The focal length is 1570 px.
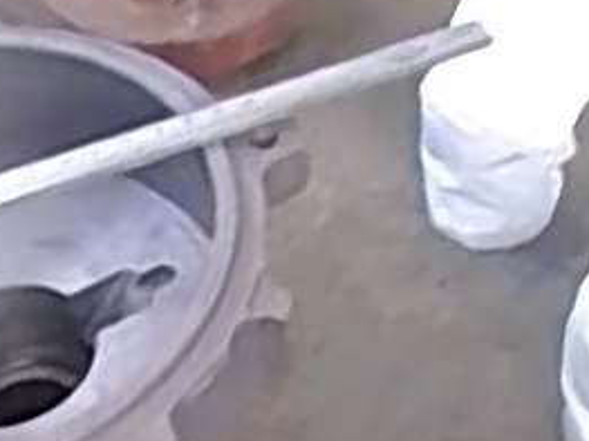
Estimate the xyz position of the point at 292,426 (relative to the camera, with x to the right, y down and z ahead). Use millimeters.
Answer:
(-1, 72, 547)

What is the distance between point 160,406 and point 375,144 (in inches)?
10.04

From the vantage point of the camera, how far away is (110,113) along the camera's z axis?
51.1 cm

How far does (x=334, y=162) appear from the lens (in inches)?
25.56

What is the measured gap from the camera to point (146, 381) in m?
0.441

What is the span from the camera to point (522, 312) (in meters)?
0.581

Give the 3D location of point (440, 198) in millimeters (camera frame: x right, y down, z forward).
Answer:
(56, -9, 597)

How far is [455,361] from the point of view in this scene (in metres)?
0.567

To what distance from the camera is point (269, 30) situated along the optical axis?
2.155ft

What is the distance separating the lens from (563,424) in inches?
20.73

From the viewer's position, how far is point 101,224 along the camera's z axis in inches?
21.22

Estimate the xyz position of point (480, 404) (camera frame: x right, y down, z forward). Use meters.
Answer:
(0.065, 0.064, 0.545)

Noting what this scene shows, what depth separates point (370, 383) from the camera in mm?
559
